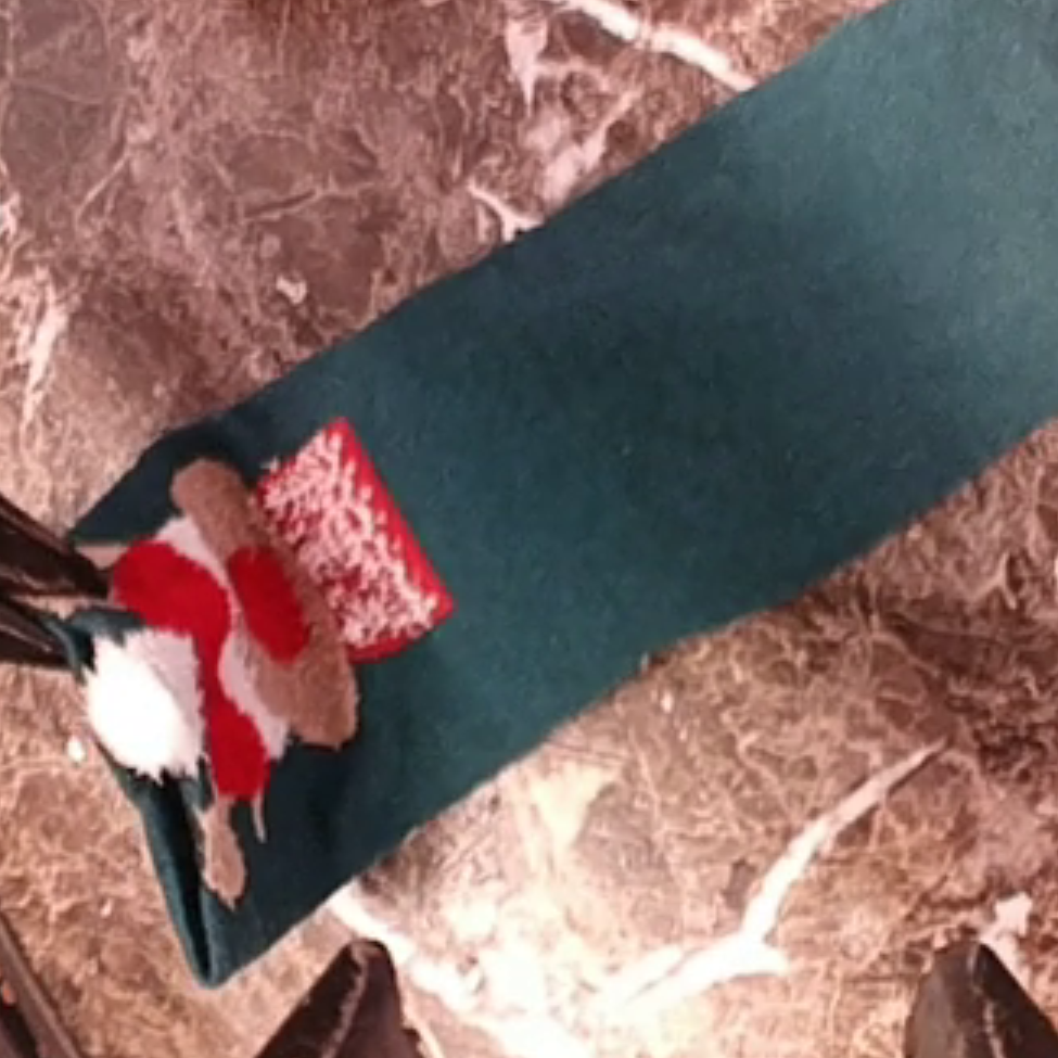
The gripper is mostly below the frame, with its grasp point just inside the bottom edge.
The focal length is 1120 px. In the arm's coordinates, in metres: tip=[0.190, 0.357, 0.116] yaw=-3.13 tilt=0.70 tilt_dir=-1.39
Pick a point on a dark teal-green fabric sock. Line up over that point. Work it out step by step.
Dark teal-green fabric sock: at (639, 424)
Going straight down, the gripper lands at: (762, 846)
Error right in the picture ≈ -0.020 m
Error up in the picture ≈ 0.072 m
Picture right, in the arm's axes = (cos(yaw), sin(yaw)) = (cos(-3.13), sin(-3.13)) = (-1.000, -0.012)
Picture up, in the arm's axes = (-sin(yaw), cos(yaw)) = (0.012, -1.000)
Move = error right × picture right + error up × picture up = -0.020 × (-1.000, -0.012) + 0.072 × (0.012, -1.000) = (0.021, -0.072) m
New position = tip + move = (0.190, 0.357) + (0.021, -0.072) = (0.211, 0.285) m
Distance to move = √(0.021² + (-0.072)²) = 0.075 m
Lined up before moving (within 0.02 m)? 0.075 ≥ 0.02, so no
